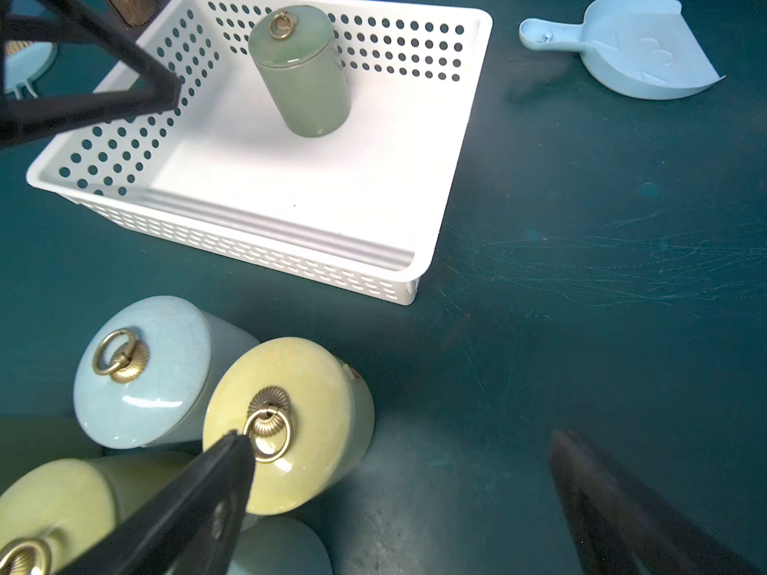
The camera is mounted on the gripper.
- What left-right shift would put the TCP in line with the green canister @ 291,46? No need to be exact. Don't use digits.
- left by ten centimetres
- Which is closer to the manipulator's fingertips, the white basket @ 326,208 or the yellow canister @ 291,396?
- the yellow canister
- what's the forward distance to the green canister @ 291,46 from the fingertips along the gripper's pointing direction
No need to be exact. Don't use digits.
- twenty-eight centimetres
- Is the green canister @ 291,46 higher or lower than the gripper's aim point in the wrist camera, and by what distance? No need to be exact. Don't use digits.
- up by thirteen centimetres
